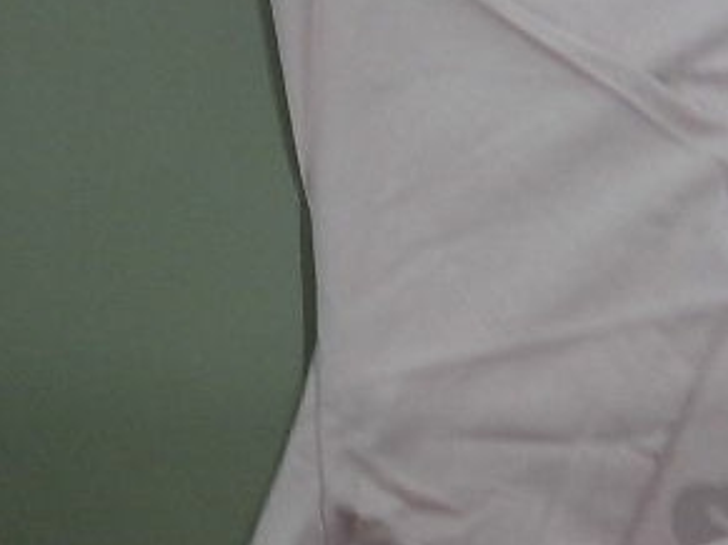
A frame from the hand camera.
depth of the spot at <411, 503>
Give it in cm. 33.7
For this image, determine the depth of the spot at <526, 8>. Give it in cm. 38.7
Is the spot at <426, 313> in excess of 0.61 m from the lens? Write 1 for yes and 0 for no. 0
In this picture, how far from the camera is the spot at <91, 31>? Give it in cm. 36.9
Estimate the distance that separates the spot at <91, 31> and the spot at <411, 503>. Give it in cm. 17.9
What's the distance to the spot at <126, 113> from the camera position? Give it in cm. 36.4
